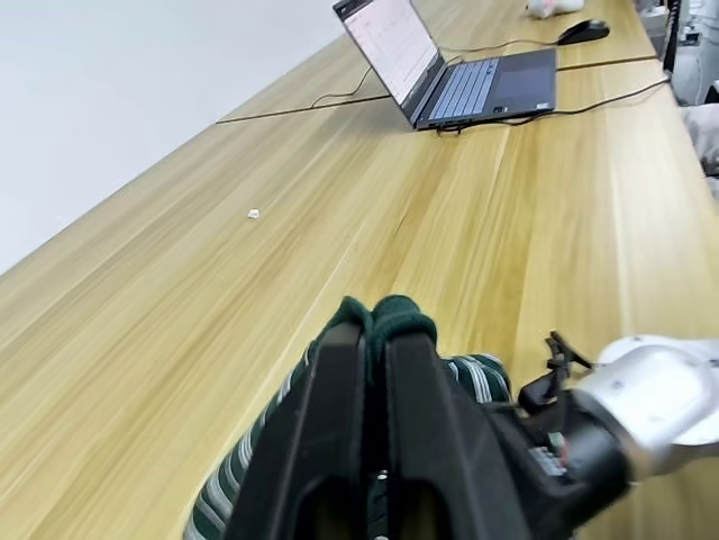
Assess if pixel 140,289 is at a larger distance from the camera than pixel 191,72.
No
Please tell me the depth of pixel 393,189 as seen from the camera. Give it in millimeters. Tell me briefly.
Roughly 488 millimeters.
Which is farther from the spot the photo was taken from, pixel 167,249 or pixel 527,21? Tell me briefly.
Pixel 527,21 is farther.
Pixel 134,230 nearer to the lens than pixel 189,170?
Yes
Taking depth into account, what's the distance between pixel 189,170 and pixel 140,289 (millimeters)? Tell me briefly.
Approximately 371 millimeters.
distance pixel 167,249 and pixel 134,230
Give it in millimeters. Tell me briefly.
The distance is about 128 millimeters.
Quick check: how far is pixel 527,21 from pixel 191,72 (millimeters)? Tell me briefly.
~825 millimeters
